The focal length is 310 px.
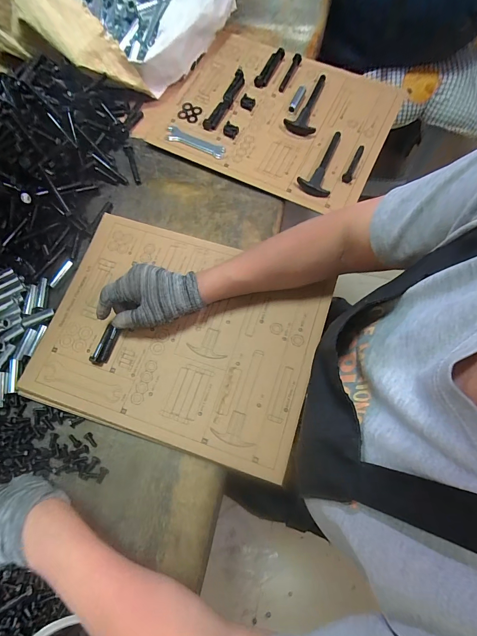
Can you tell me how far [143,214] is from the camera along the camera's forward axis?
1.658 feet

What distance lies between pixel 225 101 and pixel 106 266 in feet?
1.14

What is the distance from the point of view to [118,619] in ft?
0.68

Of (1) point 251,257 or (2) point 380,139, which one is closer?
(1) point 251,257

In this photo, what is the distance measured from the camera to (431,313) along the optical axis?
0.23m

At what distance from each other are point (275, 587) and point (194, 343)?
86.5 centimetres

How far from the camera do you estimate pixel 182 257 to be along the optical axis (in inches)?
18.21

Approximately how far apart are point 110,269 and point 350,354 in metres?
0.35

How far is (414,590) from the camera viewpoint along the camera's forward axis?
15.4cm

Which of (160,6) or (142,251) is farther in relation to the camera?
(160,6)

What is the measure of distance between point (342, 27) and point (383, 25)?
9.0cm

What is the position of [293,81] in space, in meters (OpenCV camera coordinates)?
(0.087, -0.388, 0.585)

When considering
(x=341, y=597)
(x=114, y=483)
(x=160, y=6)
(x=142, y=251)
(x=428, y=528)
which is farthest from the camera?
(x=341, y=597)

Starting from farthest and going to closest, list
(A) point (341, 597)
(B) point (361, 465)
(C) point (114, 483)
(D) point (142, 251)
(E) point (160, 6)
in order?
(A) point (341, 597) > (E) point (160, 6) > (D) point (142, 251) > (C) point (114, 483) > (B) point (361, 465)

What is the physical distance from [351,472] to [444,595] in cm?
8.4

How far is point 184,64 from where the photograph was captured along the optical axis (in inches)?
22.54

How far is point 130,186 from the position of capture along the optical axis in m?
0.51

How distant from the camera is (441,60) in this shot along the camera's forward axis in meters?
0.87

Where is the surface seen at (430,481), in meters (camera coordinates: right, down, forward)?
(0.109, 0.095, 0.172)

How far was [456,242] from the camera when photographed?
24.4cm

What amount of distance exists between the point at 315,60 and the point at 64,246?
53.7 centimetres

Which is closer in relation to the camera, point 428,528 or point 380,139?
point 428,528

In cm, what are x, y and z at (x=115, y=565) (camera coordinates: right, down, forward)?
(-11.1, 22.4, 23.9)
